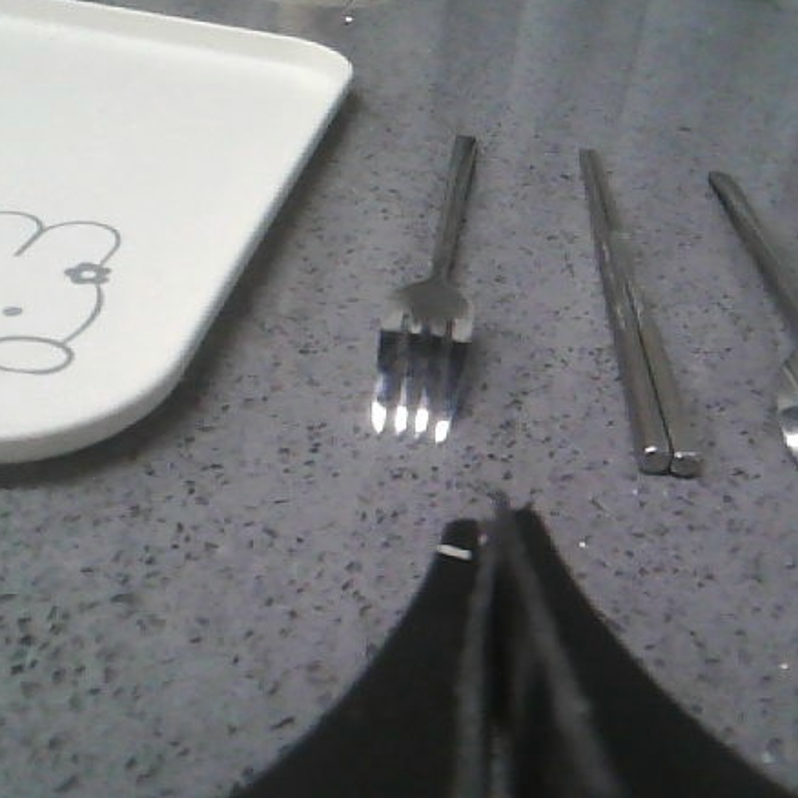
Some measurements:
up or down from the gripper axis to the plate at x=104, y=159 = Up
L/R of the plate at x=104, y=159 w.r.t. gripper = Left
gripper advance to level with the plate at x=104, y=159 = 20.2 cm
